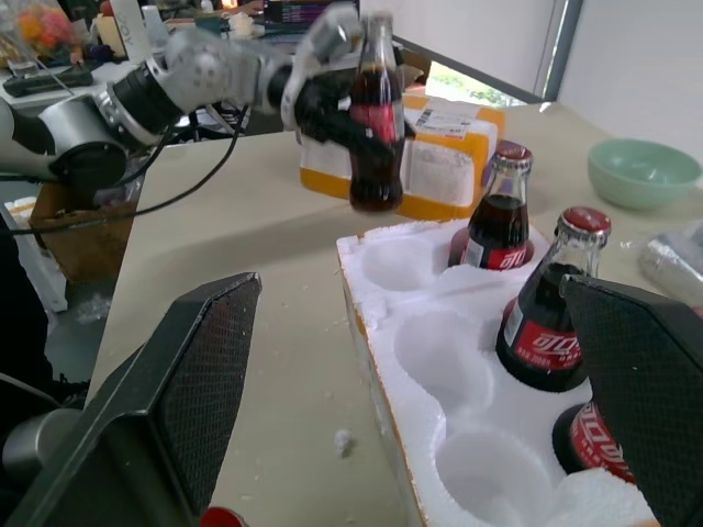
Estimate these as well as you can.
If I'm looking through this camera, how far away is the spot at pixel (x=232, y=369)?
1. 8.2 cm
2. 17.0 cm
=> 1.
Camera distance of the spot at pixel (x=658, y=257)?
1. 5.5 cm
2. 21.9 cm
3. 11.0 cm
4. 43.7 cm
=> 4.
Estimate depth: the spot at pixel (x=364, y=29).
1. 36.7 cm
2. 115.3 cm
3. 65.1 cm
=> 1.
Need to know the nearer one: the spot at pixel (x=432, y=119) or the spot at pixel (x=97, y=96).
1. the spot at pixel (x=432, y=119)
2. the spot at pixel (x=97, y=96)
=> 2.
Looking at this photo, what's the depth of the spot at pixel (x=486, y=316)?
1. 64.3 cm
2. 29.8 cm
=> 2.
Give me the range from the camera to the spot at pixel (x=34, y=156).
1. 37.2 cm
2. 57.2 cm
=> 1.
